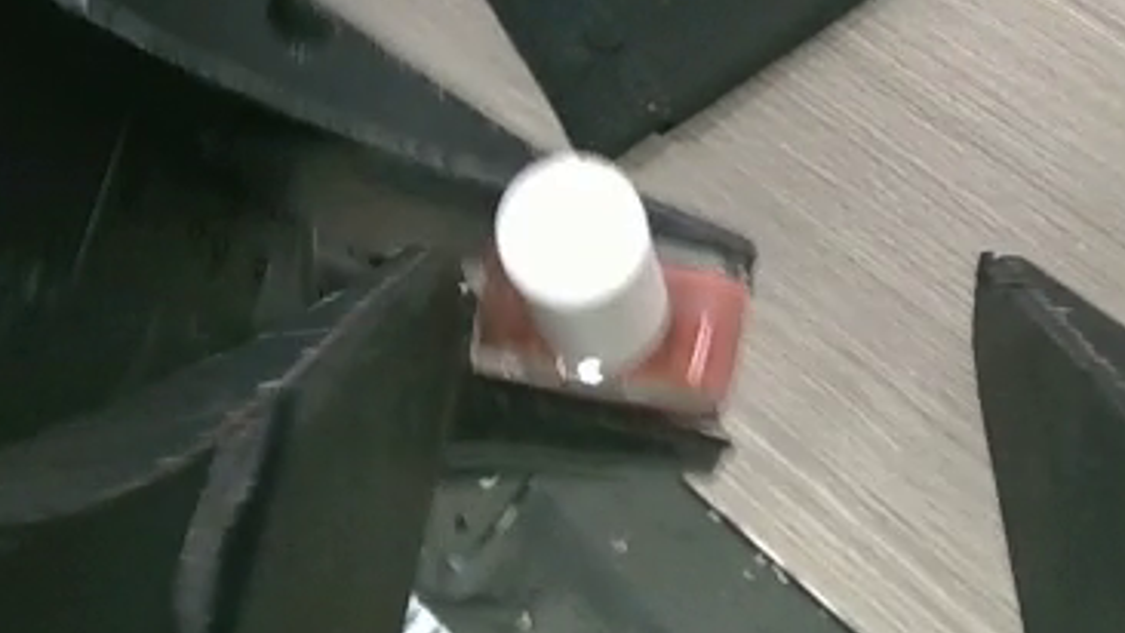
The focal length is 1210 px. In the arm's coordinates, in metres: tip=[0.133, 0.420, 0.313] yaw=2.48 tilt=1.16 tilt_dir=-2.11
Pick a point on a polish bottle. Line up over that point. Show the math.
Polish bottle: pixel (607, 311)
Spot straight below the gripper: (707, 285)
Gap right in the image ≈ -0.004 m
Gap up in the image ≈ -0.005 m
Image right, in the arm's axes = (cos(yaw), sin(yaw)) = (cos(2.48), sin(2.48)) = (-0.789, 0.614)
Image up, in the arm's axes = (-sin(yaw), cos(yaw)) = (-0.614, -0.789)
Move = gap right × image right + gap up × image up = -0.004 × (-0.789, 0.614) + (-0.005) × (-0.614, -0.789) = (0.006, 0.001) m
Goal = tip + move = (0.133, 0.420) + (0.006, 0.001) = (0.139, 0.421) m
Length of the move = √(0.006² + 0.001²) = 0.006 m
Lined up before moving (within 0.02 m)? 0.006 < 0.02, so yes
